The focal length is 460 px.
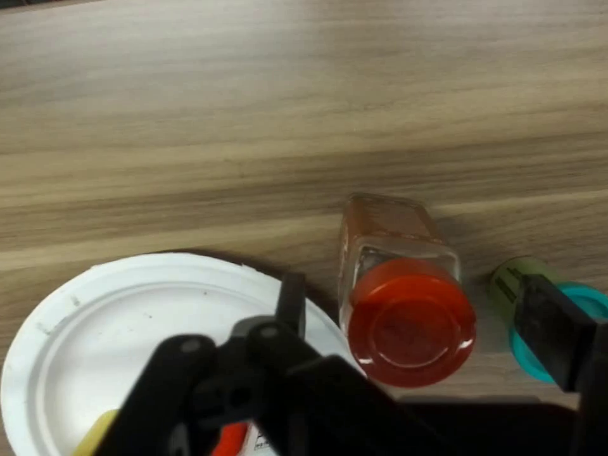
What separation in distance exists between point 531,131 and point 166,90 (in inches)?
7.32

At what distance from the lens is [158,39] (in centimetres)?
22.9

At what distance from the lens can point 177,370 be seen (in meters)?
0.103

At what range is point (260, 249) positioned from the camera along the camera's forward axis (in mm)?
260

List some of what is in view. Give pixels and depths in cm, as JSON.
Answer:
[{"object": "red cap", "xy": [412, 325], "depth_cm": 15.2}]

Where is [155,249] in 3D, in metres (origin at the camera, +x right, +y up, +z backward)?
(-0.082, -0.012, -0.263)

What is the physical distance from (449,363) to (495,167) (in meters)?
0.125

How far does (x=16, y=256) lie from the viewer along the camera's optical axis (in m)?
0.268

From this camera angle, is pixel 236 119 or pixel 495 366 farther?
pixel 495 366

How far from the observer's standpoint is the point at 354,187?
247 mm

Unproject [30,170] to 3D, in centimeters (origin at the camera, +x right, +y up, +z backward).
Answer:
(-14.3, 3.0, -25.3)

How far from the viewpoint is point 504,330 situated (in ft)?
0.883

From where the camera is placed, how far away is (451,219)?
0.250 meters

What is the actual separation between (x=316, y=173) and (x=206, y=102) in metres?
0.066

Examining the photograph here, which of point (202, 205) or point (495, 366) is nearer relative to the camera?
point (202, 205)

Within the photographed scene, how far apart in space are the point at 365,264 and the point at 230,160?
4.29 inches

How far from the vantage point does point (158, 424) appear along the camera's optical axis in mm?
88
